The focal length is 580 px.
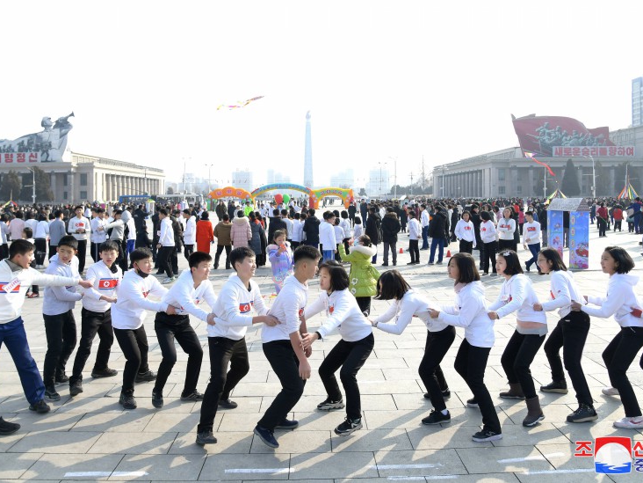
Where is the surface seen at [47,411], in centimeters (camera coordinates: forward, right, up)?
(521, -247, -153)

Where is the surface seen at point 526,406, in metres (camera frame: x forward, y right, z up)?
(5.20, 1.83, -1.47)

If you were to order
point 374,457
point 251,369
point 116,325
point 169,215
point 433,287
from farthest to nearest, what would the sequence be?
point 169,215 > point 433,287 > point 251,369 > point 116,325 > point 374,457

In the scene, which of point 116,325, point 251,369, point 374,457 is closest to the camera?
point 374,457

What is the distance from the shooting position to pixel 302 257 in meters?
4.53

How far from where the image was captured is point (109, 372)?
20.8 ft

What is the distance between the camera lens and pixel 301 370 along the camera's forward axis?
172 inches

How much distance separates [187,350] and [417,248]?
466 inches

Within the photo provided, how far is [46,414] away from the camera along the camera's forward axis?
5.24 m

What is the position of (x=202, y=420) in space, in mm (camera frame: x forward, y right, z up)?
(4475, -921, -1386)

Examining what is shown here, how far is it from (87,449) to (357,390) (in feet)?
7.10

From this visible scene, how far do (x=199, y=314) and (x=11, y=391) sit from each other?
256 cm

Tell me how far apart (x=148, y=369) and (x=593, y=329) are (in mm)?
6114

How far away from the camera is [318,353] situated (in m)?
7.24

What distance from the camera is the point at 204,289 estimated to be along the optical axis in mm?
5231

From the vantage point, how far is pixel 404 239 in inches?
1006

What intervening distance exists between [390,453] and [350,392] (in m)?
0.57

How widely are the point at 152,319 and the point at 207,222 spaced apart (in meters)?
5.23

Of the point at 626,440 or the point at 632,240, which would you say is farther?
the point at 632,240

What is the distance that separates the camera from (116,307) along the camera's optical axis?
5.43m

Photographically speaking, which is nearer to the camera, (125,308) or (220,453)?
(220,453)

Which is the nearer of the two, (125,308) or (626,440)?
(626,440)

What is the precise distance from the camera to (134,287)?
17.4ft
